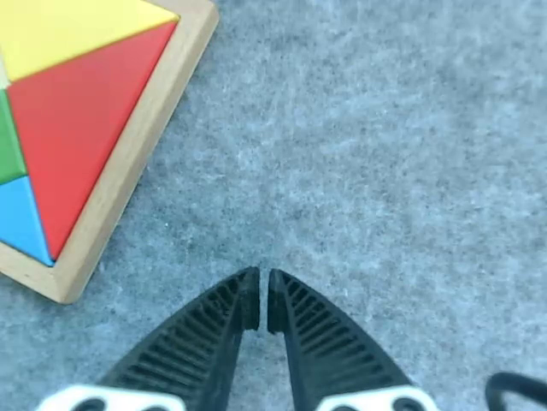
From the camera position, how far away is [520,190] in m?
0.14

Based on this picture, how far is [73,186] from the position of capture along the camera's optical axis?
0.14 meters

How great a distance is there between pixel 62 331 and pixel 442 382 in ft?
0.44

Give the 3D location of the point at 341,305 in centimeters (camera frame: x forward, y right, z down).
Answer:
(13.5, 2.0, 3.5)

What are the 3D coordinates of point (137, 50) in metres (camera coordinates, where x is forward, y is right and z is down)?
(0.142, -0.054, -0.057)

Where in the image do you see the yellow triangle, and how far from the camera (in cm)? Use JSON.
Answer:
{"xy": [77, 31], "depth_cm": 14.4}

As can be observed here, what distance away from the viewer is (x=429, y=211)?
0.14 m

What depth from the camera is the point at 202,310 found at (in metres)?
0.10

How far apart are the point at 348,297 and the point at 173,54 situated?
0.353 feet

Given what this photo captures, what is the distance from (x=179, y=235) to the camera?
142mm

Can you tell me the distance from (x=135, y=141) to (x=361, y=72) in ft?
0.28

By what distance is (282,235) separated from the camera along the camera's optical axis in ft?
0.46

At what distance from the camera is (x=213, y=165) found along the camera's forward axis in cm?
14.4

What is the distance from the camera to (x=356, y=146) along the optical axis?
0.465ft

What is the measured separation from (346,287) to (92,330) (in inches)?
3.62
